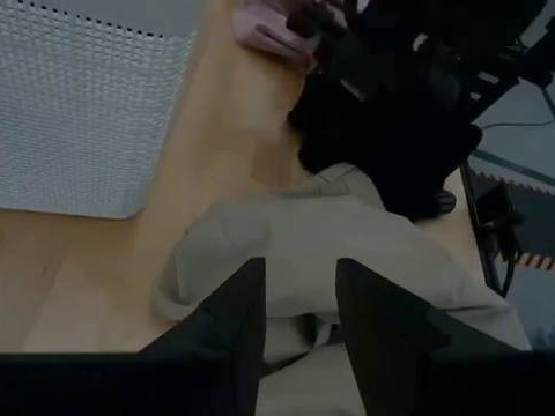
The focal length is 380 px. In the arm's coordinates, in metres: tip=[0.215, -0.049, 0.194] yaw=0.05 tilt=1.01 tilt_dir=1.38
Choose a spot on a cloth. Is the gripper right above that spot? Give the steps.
Cloth: at (318, 223)
Going straight down, the gripper lands at: (182, 390)
Offset right in the image ≈ 0.052 m
Offset up in the image ≈ 0.080 m
Image right, in the arm's axes = (cos(yaw), sin(yaw)) = (cos(0.05), sin(0.05)) = (0.999, 0.050)
Image up, in the arm's axes = (-sin(yaw), cos(yaw)) = (-0.050, 0.999)
Move = offset right · image right + offset up · image up = 0.052 · (0.999, 0.050) + 0.080 · (-0.050, 0.999) = (0.048, 0.083) m
Goal = tip + move = (0.215, -0.049) + (0.048, 0.083) = (0.263, 0.034) m
Distance to move = √(0.048² + 0.083²) = 0.096 m
Lined up (within 0.02 m)? 0.096 ≥ 0.02, so no
